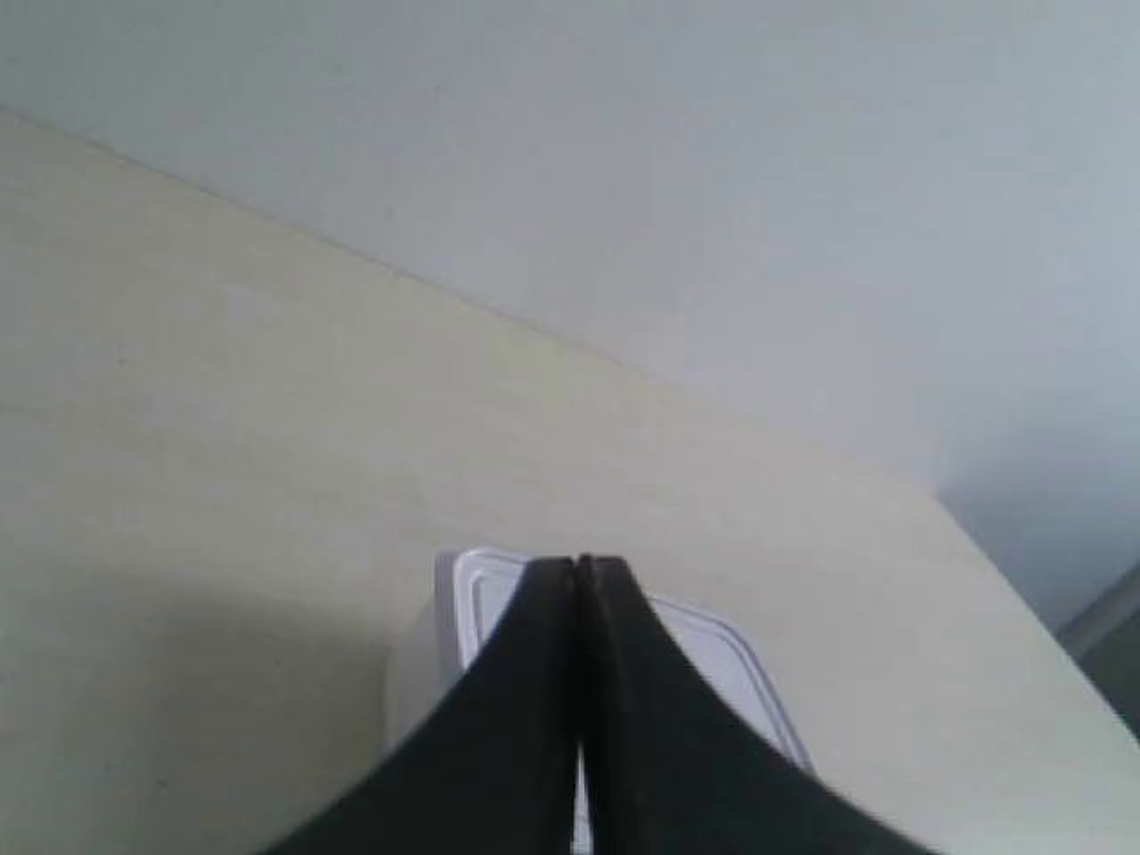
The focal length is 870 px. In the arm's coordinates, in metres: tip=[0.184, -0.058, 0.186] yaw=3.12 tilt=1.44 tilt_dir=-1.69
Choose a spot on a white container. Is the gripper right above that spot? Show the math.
White container: at (485, 608)
Going straight down, the gripper lands: below the picture
Gap right in the picture ≈ 0.069 m
Gap up in the picture ≈ 0.175 m
Picture right, in the arm's axes = (cos(yaw), sin(yaw)) = (cos(3.12), sin(3.12)) = (-1.000, 0.022)
Picture up, in the arm's axes = (-sin(yaw), cos(yaw)) = (-0.022, -1.000)
Move = gap right × picture right + gap up × picture up = 0.069 × (-1.000, 0.022) + 0.175 × (-0.022, -1.000) = (-0.073, -0.173) m
Target = tip + move = (0.184, -0.058) + (-0.073, -0.173) = (0.111, -0.231) m
Distance to move = √((-0.073)² + (-0.173)²) = 0.188 m
Lined up (within 0.02 m)? 0.188 ≥ 0.02, so no
